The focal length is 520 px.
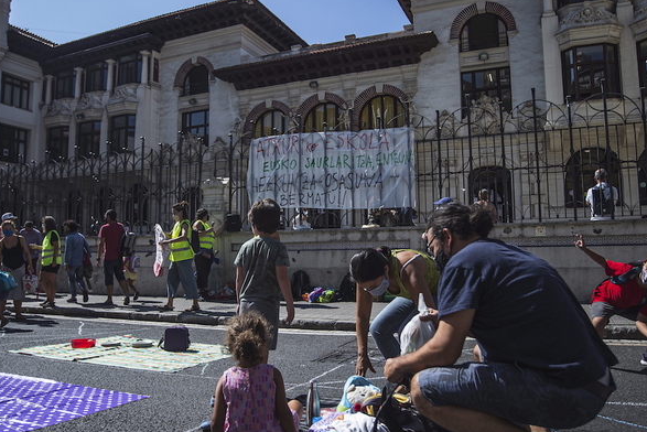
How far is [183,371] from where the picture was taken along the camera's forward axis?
221 inches

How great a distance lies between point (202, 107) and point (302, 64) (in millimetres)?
6237

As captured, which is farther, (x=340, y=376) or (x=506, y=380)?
(x=340, y=376)

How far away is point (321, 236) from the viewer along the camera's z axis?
1237cm

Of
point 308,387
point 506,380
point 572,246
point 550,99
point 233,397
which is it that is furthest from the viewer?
point 550,99

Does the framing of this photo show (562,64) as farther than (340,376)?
Yes

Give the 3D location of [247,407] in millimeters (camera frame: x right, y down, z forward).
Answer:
(-458, 1150, 3147)

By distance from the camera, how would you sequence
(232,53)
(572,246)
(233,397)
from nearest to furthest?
(233,397) → (572,246) → (232,53)

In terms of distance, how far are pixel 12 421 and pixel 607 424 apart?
14.3ft

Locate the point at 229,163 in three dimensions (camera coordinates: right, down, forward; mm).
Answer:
(-2336, -1304, 13022)

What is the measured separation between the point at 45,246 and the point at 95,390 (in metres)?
7.73

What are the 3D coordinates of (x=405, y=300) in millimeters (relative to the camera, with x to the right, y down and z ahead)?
(689, 713, 4451)

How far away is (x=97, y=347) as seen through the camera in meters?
7.09

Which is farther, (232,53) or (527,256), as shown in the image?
(232,53)

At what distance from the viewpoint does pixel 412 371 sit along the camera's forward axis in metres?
2.89

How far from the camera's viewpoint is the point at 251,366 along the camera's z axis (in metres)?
3.26

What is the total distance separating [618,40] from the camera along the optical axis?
19.3 m

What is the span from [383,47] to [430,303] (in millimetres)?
19646

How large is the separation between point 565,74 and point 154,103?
19.9 m

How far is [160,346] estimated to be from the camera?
276 inches

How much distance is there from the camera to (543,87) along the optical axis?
20376 millimetres

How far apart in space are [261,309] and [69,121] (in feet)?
99.8

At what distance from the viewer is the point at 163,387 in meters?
4.98
